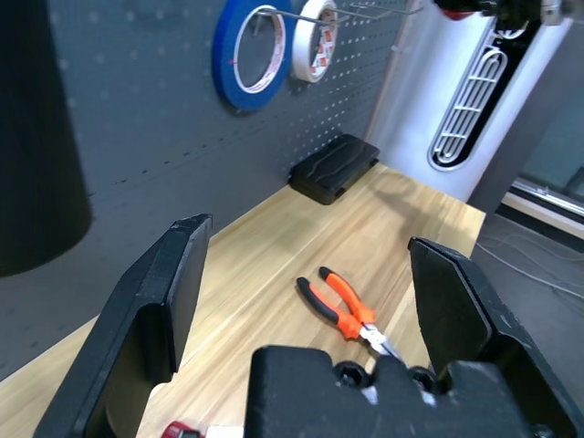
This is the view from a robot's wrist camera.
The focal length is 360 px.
estimated depth of the point at (246, 239)	47.1cm
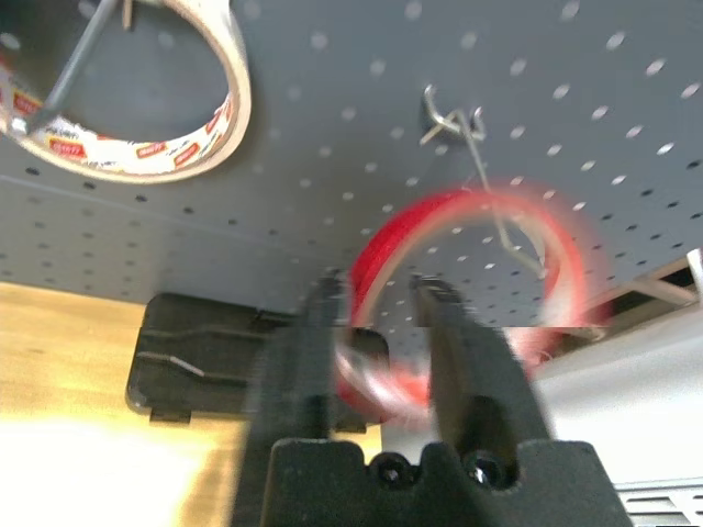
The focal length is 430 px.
estimated depth of the point at (538, 430)	7.4cm
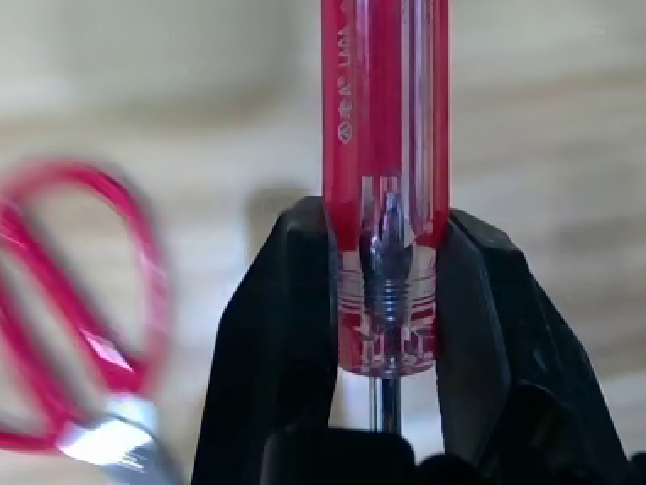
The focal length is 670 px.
estimated depth of the point at (585, 288)	23.5cm
